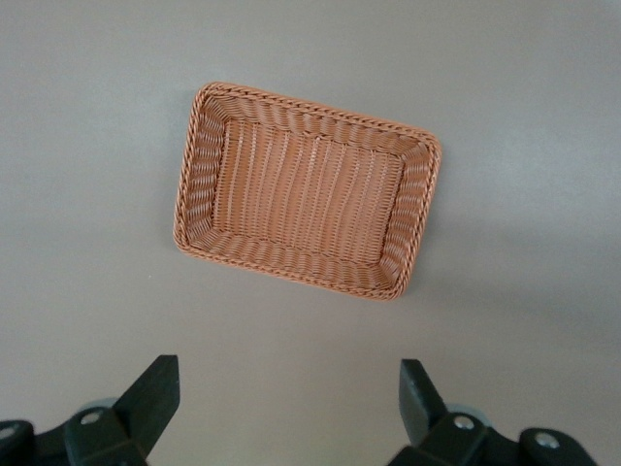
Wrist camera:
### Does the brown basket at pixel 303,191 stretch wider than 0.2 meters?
yes

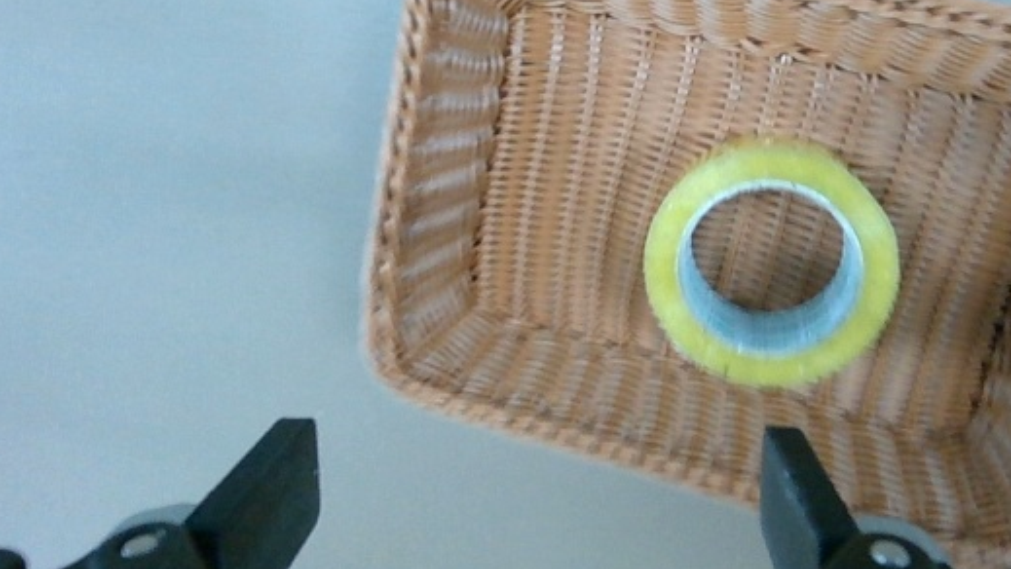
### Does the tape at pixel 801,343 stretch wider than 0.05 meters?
yes

